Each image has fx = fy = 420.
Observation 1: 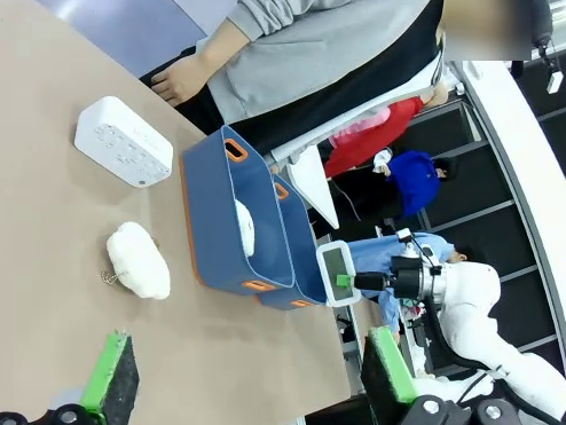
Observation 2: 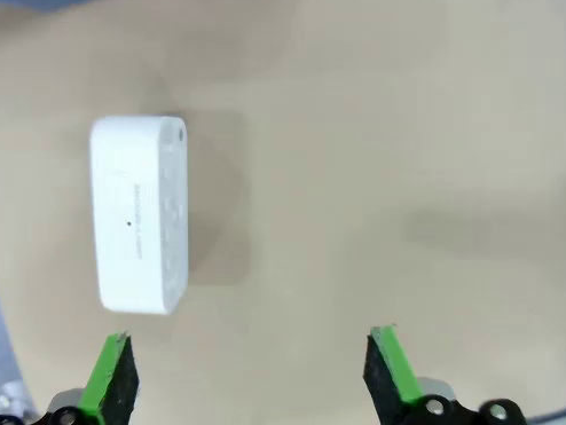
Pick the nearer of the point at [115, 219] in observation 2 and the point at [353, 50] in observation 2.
the point at [115, 219] in observation 2
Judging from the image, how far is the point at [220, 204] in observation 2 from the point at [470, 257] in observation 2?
203 mm
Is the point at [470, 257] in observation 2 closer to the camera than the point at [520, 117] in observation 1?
yes
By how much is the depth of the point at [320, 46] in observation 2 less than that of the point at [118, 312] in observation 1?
158 mm
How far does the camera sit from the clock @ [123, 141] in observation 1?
472 mm
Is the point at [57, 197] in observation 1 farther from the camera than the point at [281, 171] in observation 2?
yes
